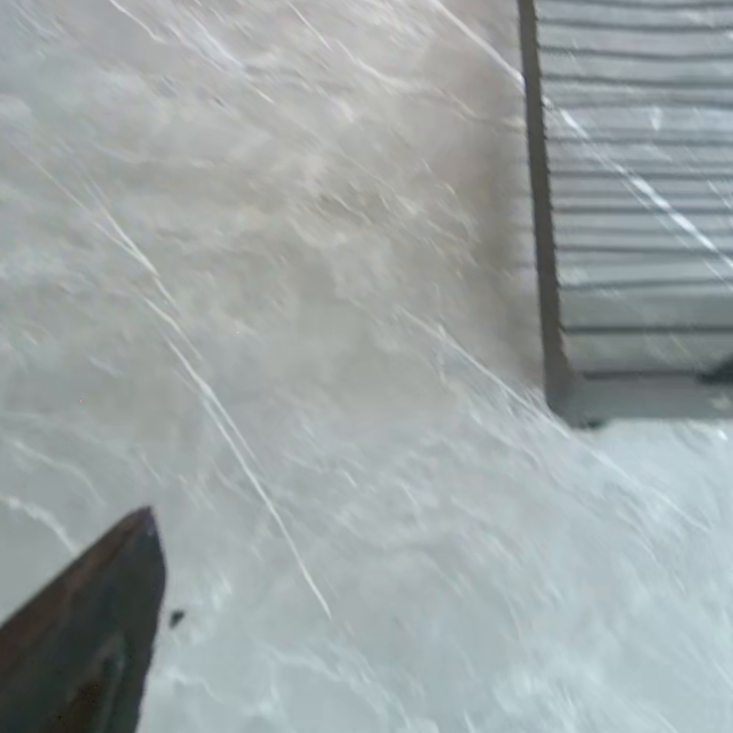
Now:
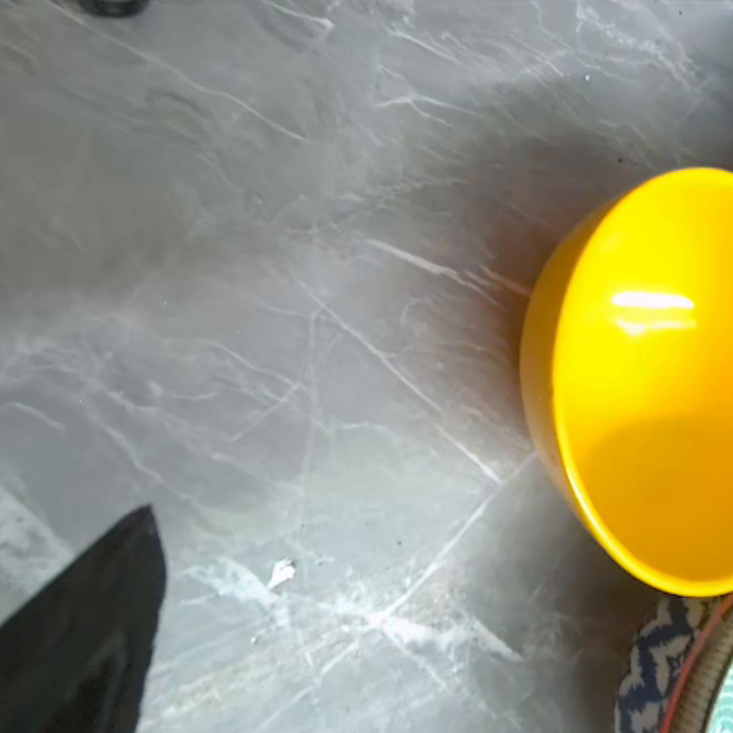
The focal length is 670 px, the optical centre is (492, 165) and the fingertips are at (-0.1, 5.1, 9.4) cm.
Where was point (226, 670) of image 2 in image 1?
out of view
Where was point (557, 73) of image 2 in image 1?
out of view
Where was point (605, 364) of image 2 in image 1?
out of view
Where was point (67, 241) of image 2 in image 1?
[555, 600]
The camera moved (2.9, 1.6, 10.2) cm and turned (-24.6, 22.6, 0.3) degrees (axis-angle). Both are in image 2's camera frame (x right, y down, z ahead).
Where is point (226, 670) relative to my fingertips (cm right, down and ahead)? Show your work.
In image 1: out of view, so can't triangulate
Depth ≈ 18.2 cm
Right of the camera ≈ -7.2 cm
Down from the camera ≈ 12.9 cm
Offset = (right, down, depth) − fingertips = (-7.2, 12.9, 18.2) − (-0.1, 5.1, 9.4) = (-7.1, 7.8, 8.8) cm
If I closed now, would that point be between the fingertips? no
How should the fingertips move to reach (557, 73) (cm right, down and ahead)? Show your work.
In image 1: out of view, so can't triangulate
Depth ≈ 25.3 cm
Right of the camera ≈ 2.5 cm
Down from the camera ≈ -3.3 cm
Offset = (right, down, depth) − fingertips = (2.5, -3.3, 25.3) − (-0.1, 5.1, 9.4) = (2.6, -8.4, 15.9) cm
If I closed now, would that point be between the fingertips? no
